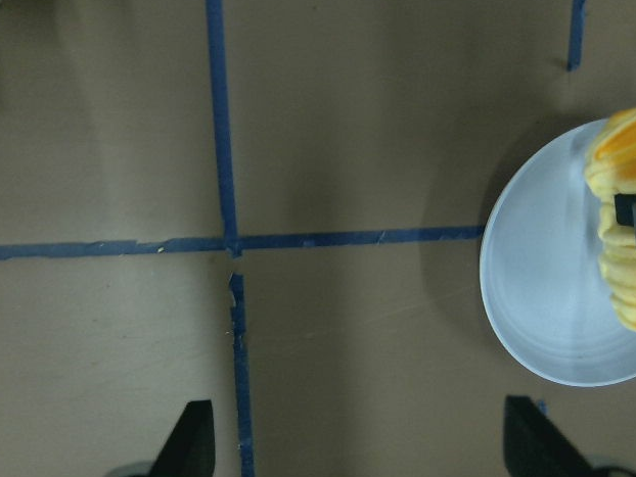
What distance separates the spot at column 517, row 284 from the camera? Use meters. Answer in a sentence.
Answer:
Along the camera's viewing axis, the spot at column 517, row 284 is 0.36 m out.
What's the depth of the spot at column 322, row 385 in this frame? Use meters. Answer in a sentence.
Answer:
The range from the camera to the spot at column 322, row 385 is 0.36 m.
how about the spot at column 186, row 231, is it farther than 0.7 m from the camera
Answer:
No
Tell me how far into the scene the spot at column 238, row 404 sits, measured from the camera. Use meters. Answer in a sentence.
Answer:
Measured from the camera, the spot at column 238, row 404 is 0.35 m away.
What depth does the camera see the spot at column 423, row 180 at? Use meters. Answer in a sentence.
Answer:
Measured from the camera, the spot at column 423, row 180 is 0.34 m away.
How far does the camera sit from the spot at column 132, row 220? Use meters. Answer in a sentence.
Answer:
The spot at column 132, row 220 lies at roughly 0.32 m from the camera.
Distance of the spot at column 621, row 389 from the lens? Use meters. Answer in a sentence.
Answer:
From the viewpoint of this photo, the spot at column 621, row 389 is 0.40 m away.
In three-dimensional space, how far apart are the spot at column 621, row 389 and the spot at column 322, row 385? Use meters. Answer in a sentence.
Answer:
In the real scene, the spot at column 621, row 389 and the spot at column 322, row 385 are separated by 0.25 m, point to point.
